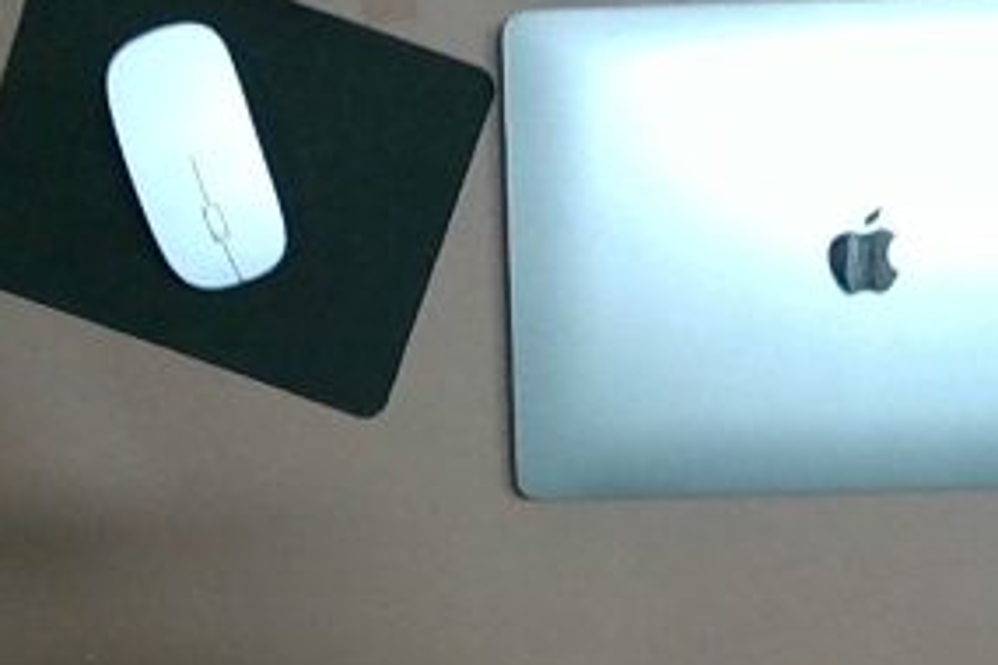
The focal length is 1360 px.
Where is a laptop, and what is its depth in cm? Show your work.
Location: (845, 239)
Endpoints: (862, 3), (876, 489)
Size in the image = sqrt((876 - 862)**2 + (489 - 3)**2) = 486 px
Physical size ~ 20.9 cm
Distance from the camera = focal length * physical size / size in the image = 1360 * 20.9 / 486 = 58.5 cm
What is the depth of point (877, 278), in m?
0.588
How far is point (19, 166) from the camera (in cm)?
60.2
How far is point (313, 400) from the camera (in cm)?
61.4
